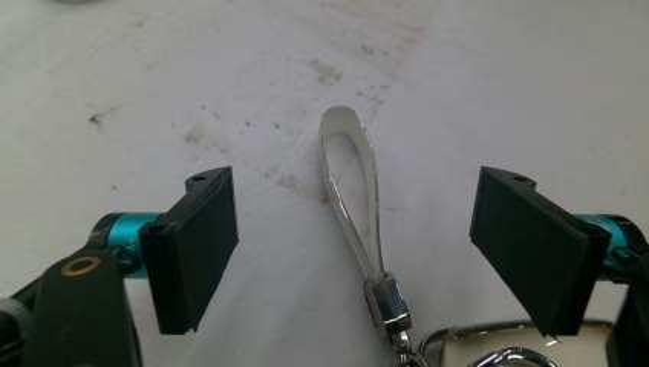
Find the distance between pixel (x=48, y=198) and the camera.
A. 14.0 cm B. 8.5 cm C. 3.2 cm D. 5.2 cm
A
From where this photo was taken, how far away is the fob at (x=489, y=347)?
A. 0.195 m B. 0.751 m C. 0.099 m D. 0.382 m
C
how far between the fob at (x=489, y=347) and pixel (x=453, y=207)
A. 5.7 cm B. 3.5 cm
A
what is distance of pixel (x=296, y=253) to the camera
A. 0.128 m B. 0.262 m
A
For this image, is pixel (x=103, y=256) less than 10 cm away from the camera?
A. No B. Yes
B
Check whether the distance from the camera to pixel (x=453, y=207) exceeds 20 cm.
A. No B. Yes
A
